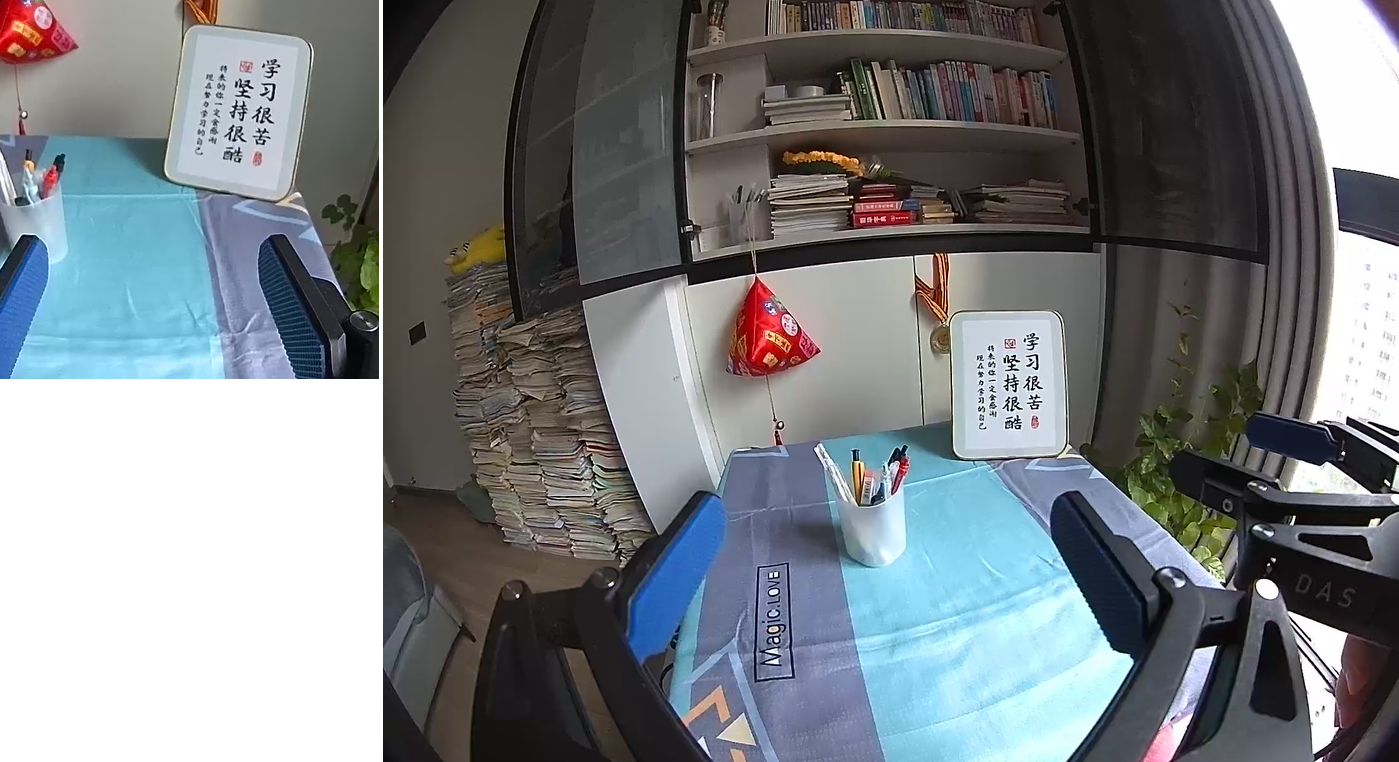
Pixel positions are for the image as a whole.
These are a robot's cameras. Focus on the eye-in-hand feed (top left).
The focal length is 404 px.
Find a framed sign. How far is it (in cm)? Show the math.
Pixel: (237, 114)
Opposite edges: (226, 194), (251, 30)
Size in pixels = sqrt((251 - 226)^2 + (194 - 30)^2) = 166 px
Actual size: about 24.2 cm
Distance from the camera = focal length * actual size / size in pixels = 404 * 24.2 / 166 = 58.9 cm
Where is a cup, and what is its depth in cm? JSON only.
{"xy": [34, 219], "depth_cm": 40.8}
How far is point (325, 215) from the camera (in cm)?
77.9
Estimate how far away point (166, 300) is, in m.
0.406
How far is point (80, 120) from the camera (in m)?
0.945
